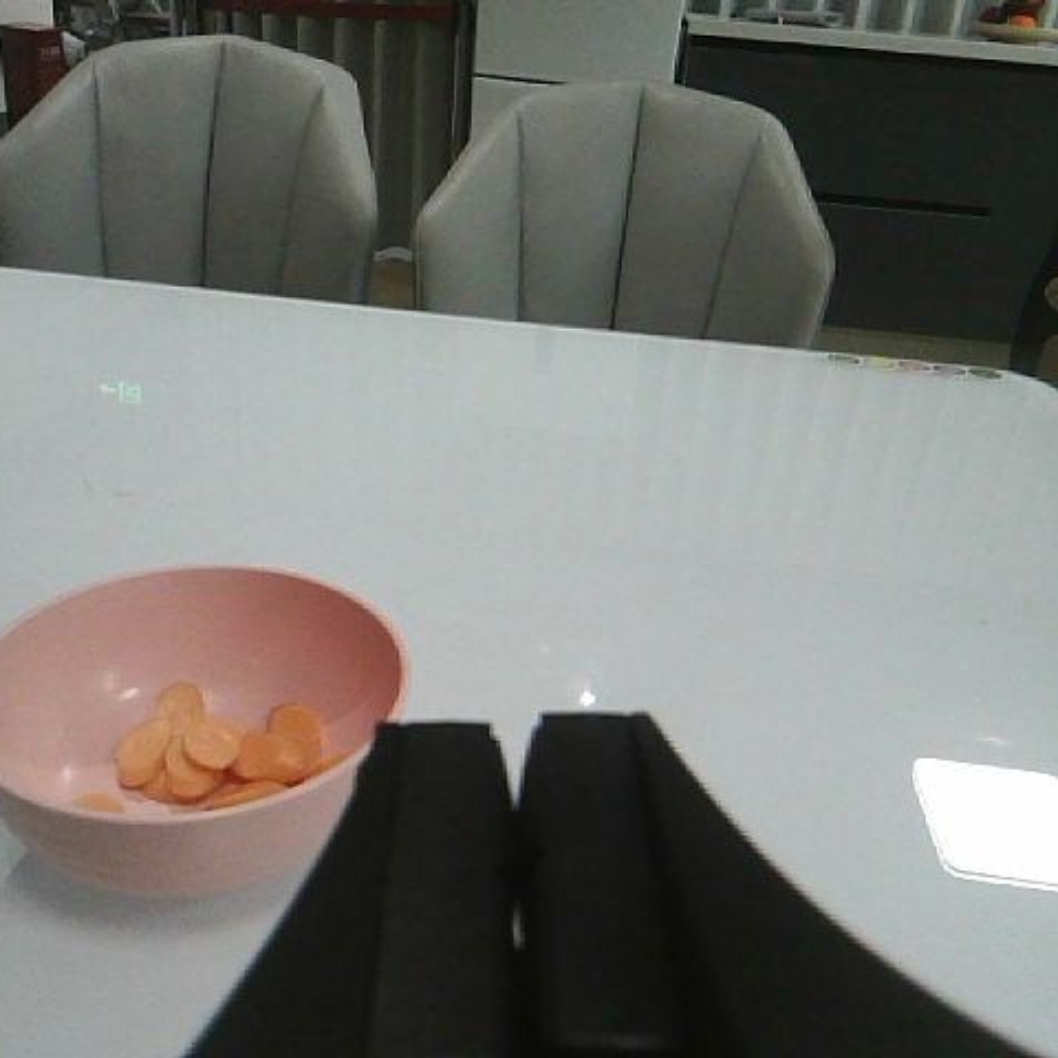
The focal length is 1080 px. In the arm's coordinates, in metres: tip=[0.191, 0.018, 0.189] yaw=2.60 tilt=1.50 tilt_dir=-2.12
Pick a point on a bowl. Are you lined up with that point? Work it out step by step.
Bowl: at (71, 677)
Spot straight below the gripper: (517, 800)
Gap right in the picture ≈ -0.142 m
Gap up in the picture ≈ 0.215 m
Picture right, in the arm's axes = (cos(yaw), sin(yaw)) = (cos(2.60), sin(2.60)) = (-0.857, 0.516)
Picture up, in the arm's axes = (-sin(yaw), cos(yaw)) = (-0.516, -0.857)
Move = gap right · picture right + gap up · picture up = -0.142 · (-0.857, 0.516) + 0.215 · (-0.516, -0.857) = (0.011, -0.258) m
Goal = tip + move = (0.191, 0.018) + (0.011, -0.258) = (0.202, -0.240) m
Length of the move = √(0.011² + (-0.258)²) = 0.258 m
Lined up (within 0.02 m)? 0.258 ≥ 0.02, so no
